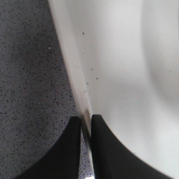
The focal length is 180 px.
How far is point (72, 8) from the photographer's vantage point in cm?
11.7

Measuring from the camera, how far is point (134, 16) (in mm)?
117

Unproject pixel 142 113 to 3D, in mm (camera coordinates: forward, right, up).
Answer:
(134, 38, -17)

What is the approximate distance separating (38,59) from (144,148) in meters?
0.197

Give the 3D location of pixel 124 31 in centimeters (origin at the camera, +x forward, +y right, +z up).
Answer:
(11.9, 2.3, 3.8)

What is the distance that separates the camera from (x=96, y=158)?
90mm

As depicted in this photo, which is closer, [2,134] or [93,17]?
[93,17]

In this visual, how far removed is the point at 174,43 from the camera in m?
0.122

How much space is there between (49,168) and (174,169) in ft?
0.388

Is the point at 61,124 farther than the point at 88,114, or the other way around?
the point at 61,124

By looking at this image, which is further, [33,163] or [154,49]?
[33,163]

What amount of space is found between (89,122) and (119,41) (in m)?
0.060

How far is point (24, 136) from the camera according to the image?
0.265 m

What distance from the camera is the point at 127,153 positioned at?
7.7 centimetres

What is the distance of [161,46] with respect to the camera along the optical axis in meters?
0.122

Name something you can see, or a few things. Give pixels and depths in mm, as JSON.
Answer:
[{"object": "tray", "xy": [126, 59], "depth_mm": 124}]

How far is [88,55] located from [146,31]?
0.134 feet

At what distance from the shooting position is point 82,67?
12.8cm
